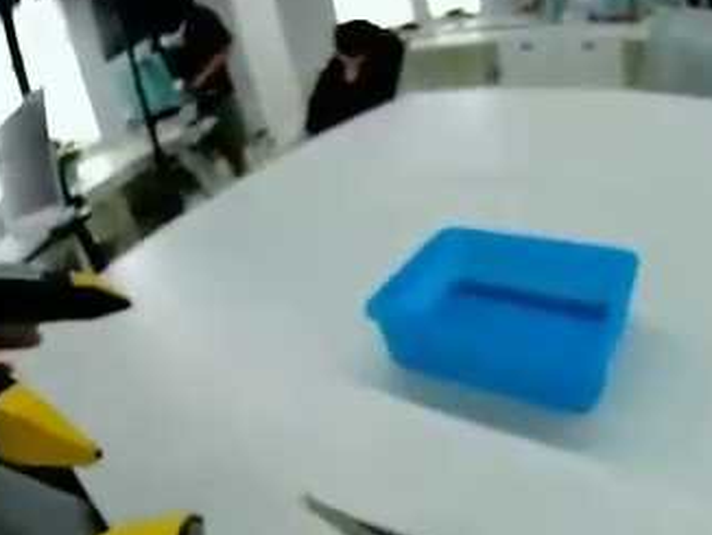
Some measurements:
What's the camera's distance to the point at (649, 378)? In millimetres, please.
255
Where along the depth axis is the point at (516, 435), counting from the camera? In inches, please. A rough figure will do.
10
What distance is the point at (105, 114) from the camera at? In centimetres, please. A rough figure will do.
393
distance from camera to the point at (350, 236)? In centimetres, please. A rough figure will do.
56
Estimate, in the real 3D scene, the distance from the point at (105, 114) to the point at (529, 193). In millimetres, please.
4583
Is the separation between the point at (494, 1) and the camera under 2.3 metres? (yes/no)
No
